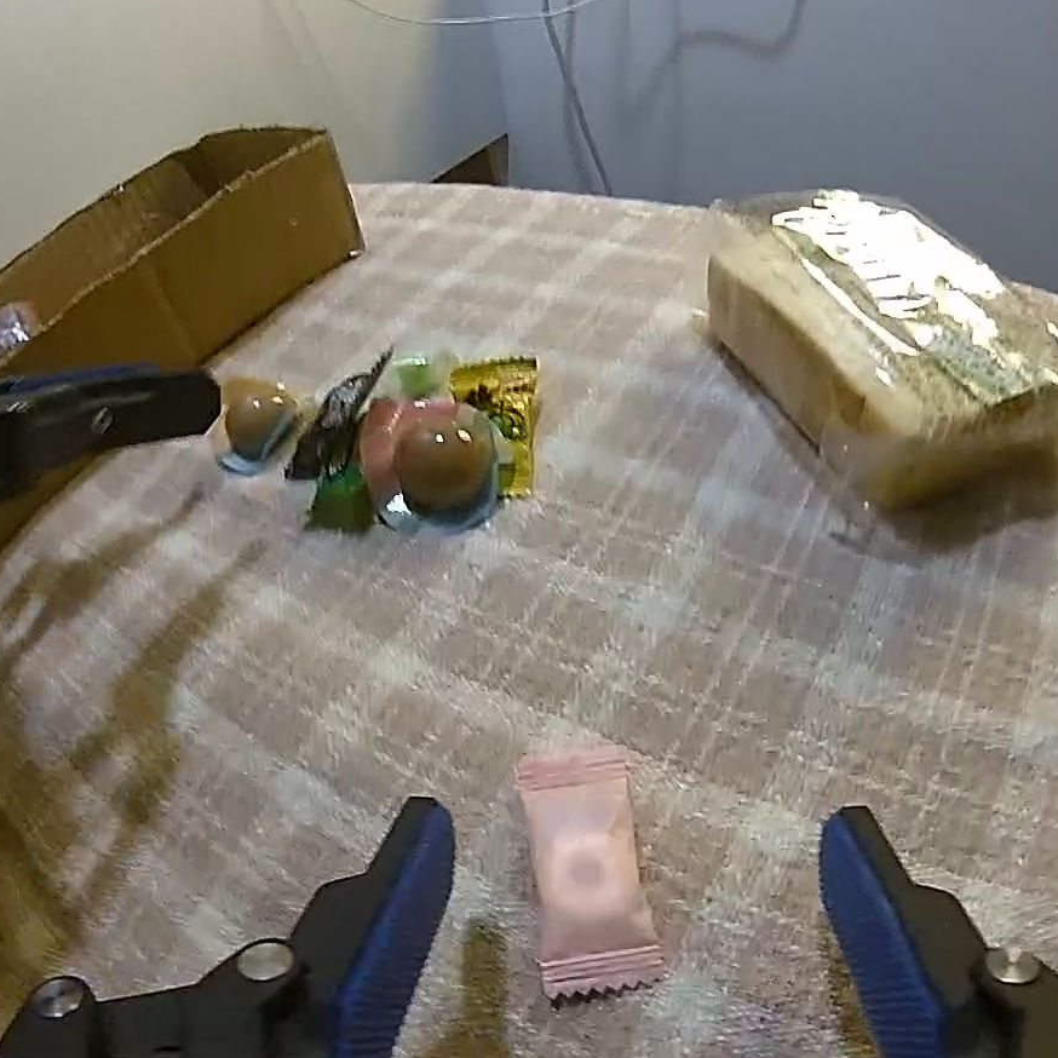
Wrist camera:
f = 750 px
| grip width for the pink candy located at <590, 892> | 2.1 cm |
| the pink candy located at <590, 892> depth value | 13.5 cm |
